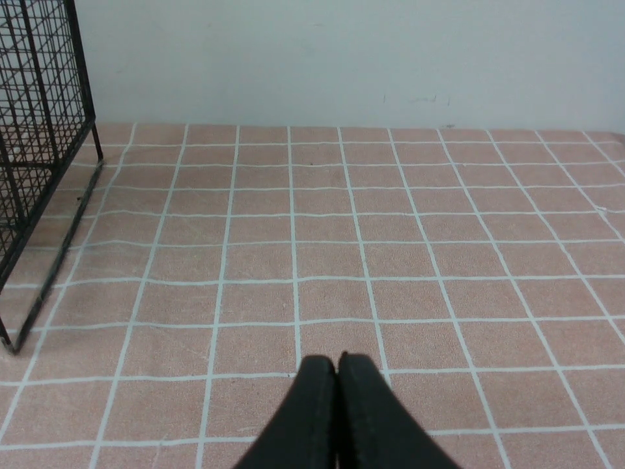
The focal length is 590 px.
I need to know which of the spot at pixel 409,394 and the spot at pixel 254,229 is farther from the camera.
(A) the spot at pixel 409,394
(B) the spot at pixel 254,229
(B)
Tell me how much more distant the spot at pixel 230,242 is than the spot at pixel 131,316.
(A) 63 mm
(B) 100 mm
(A)
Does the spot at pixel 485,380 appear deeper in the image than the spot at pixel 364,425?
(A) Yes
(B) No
(A)
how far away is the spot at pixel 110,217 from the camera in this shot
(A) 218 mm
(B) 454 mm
(B)
